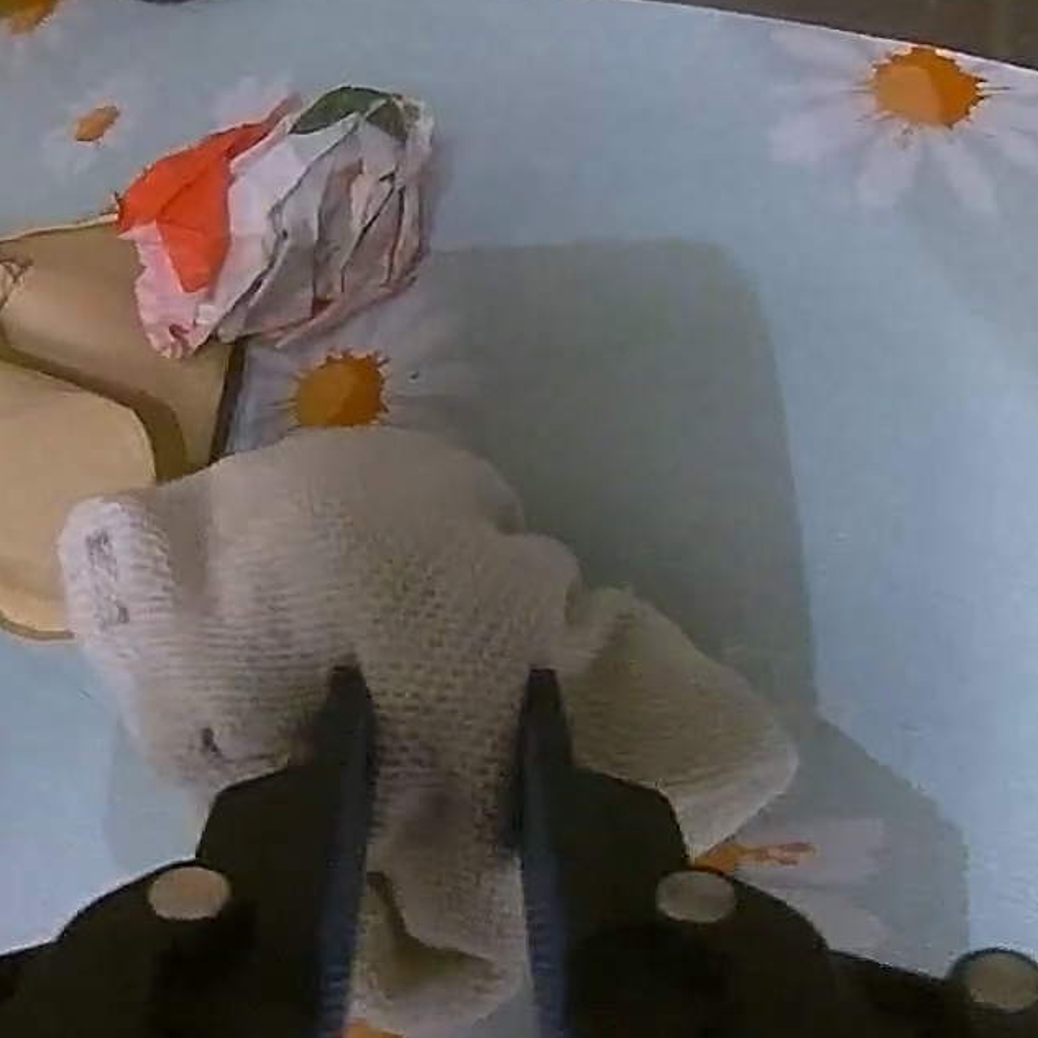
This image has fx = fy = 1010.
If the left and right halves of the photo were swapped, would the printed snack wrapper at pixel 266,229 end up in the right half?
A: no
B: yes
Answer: B
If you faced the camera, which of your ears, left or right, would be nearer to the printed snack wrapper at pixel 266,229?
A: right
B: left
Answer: A
